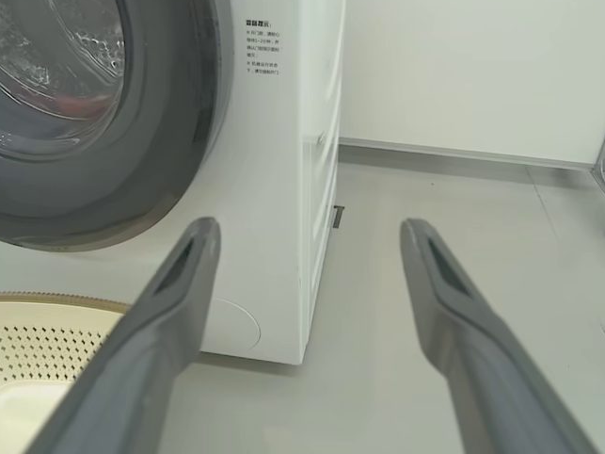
**Question:** I need to know: is the point at (137, 77) over 50 centimeters from the camera? (yes/no)
**Answer:** No.

**Question:** How far back is the point at (538, 12) relative to the point at (89, 311), as seen by the camera? Tell me briefly.
**Answer:** 27.2 centimeters more distance.

**Question:** How much is the distance from the point at (598, 357) to the point at (64, 377)? Tell me briefly.
**Answer:** About 72.2 centimeters apart.

**Question:** which is nearer, the point at (566, 163) or the point at (598, 357)
Tell me briefly.
**Answer:** Closer: the point at (598, 357)

